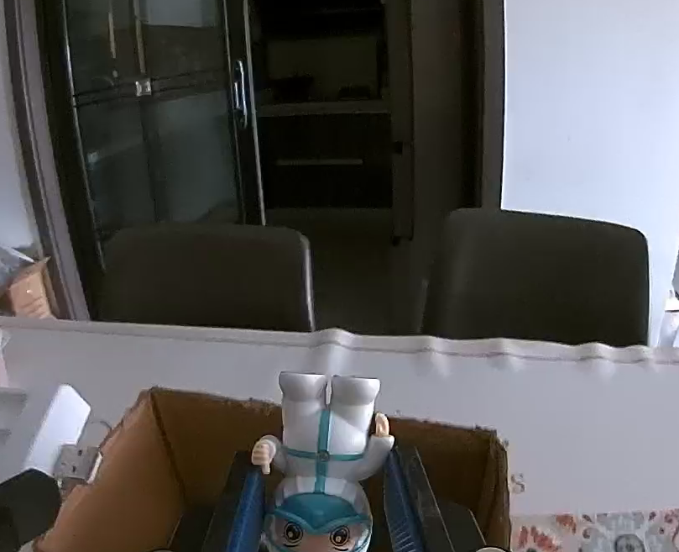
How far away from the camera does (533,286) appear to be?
80.5cm

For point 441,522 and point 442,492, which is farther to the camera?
point 442,492

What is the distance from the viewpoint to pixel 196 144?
1.595 metres

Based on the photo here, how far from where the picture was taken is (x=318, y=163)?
132.02 inches

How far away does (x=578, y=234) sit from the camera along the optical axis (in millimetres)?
790

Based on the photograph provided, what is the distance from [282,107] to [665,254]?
250.2 cm

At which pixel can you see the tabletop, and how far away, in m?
[651, 417], 0.495 m

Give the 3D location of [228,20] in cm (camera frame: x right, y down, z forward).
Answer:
(-32.2, -77.4, 139.9)

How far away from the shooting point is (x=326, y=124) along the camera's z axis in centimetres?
327.3

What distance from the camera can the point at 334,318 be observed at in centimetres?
219.8

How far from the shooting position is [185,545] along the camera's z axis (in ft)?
0.263

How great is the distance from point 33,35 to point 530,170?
1.675 metres

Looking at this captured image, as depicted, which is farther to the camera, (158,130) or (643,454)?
(158,130)

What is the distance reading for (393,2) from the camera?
1454 millimetres

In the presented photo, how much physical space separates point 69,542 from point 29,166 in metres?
1.738

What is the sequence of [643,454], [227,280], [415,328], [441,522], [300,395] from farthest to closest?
[415,328] → [227,280] → [643,454] → [300,395] → [441,522]

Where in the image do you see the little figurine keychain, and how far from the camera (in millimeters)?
(321,492), 106 millimeters

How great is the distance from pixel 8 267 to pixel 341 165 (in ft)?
7.270

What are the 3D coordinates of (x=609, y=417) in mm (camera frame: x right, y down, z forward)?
(302, 150, 504)
